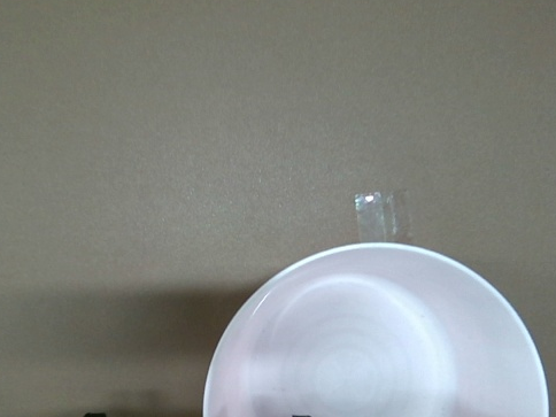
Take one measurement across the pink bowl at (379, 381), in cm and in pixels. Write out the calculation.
True span ~ 12.2 cm
Edges: (204, 391), (545, 384)
Span in the image = sqrt((545 - 204)**2 + (391 - 384)**2) = 341 px
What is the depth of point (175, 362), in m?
0.200
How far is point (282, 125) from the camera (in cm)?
19.3
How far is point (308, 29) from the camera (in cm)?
19.1
